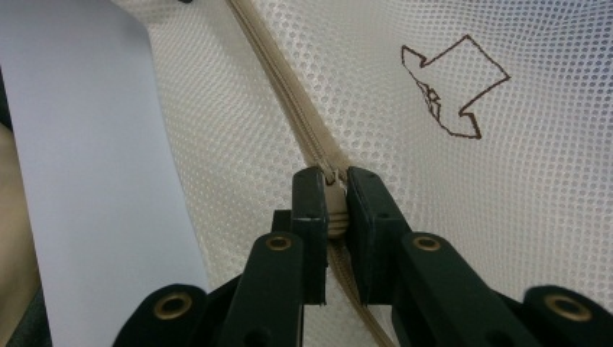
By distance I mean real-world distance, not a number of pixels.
How far apart, point to point, are the spot at (380, 122) and the spot at (389, 200)? Tell me briefly. I'd say 43 millimeters.
How far apart, point to point, are the spot at (191, 29) and the spot at (340, 224)? Tell me briefly. I'd say 143 millimeters.
How far apart, point to point, are the spot at (379, 279) and the spot at (431, 253)? Tell me briefly. I'd say 15 millimeters.
Could you check which is nearer to the camera, the spot at (389, 200) or the spot at (191, 29)? Tell me briefly. The closer one is the spot at (389, 200).
distance from camera to the spot at (340, 224)? Tell me briefly. I'd say 90 millimeters.
